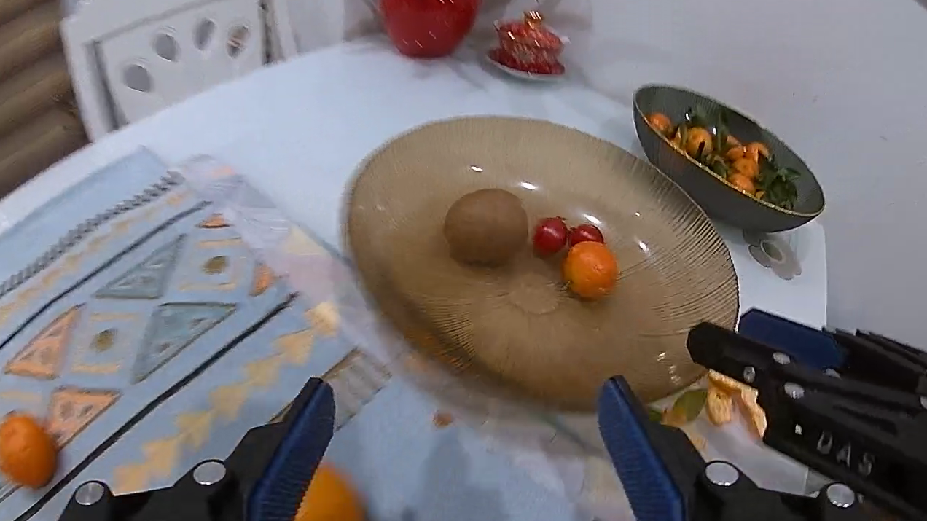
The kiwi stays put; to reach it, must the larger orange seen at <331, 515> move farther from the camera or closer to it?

farther

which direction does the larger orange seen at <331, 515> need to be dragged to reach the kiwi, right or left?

right

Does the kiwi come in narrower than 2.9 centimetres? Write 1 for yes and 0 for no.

0

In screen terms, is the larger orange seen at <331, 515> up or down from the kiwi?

down

